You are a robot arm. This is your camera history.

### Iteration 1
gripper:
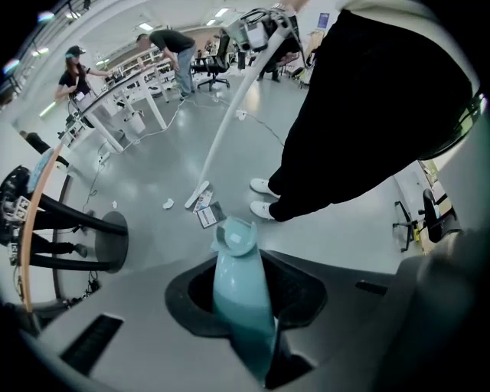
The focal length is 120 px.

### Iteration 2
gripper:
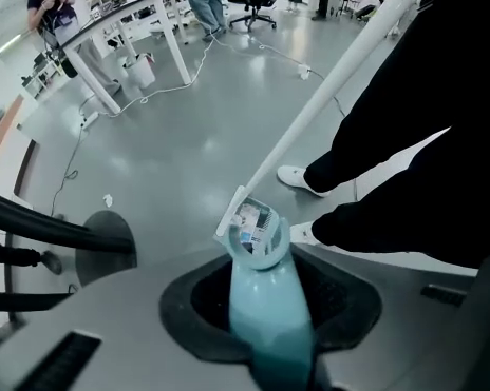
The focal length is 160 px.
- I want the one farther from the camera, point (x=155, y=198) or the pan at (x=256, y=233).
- I'd go with point (x=155, y=198).
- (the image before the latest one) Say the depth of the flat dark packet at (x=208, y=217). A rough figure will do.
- Approximately 78 cm.
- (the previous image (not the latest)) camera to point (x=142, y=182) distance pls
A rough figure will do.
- Around 87 cm.
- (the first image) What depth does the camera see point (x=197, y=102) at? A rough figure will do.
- Looks like 147 cm.
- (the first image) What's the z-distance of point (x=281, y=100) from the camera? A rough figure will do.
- 158 cm, roughly.
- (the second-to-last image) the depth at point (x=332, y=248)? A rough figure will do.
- About 72 cm from the camera.
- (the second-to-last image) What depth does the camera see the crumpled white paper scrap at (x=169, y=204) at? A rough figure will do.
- The crumpled white paper scrap at (x=169, y=204) sits about 80 cm away.
